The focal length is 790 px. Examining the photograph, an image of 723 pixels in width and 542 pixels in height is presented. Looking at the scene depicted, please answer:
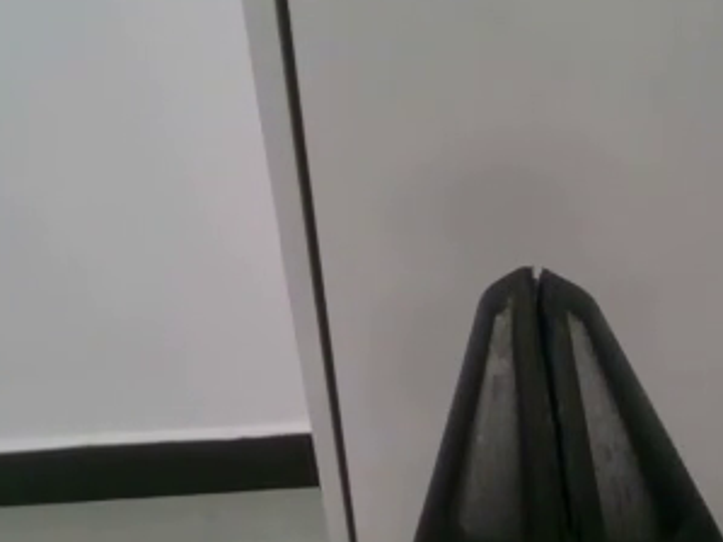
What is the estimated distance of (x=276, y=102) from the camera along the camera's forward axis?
22.9 cm

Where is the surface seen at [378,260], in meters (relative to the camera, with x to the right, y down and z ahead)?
(0.006, -0.003, 0.266)

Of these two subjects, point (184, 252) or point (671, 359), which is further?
point (184, 252)

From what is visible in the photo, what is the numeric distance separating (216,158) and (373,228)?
31.5 cm

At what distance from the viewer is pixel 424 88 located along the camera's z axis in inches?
9.10

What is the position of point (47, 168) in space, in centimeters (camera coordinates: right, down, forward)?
(-20.3, -6.6, 55.9)

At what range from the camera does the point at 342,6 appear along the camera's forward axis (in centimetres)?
21.7

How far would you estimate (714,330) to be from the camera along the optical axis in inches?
11.46

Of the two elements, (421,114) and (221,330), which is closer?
(421,114)

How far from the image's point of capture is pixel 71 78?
52.3cm

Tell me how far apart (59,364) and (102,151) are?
0.20 meters

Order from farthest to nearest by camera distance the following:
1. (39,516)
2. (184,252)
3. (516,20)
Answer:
(39,516) > (184,252) > (516,20)

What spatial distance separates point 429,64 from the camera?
0.23 meters

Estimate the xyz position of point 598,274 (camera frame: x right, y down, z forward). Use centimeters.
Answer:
(8.3, 0.1, 27.3)

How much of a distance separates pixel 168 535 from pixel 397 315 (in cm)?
51.4

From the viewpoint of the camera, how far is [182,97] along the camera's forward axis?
528 millimetres

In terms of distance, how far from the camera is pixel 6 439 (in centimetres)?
70.7

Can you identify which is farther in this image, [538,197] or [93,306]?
[93,306]

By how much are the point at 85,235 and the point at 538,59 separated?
0.44m

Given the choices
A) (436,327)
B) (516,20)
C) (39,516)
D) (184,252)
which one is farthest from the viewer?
(39,516)

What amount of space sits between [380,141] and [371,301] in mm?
60

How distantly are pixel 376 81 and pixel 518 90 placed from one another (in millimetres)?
41

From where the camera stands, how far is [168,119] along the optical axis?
0.54 m
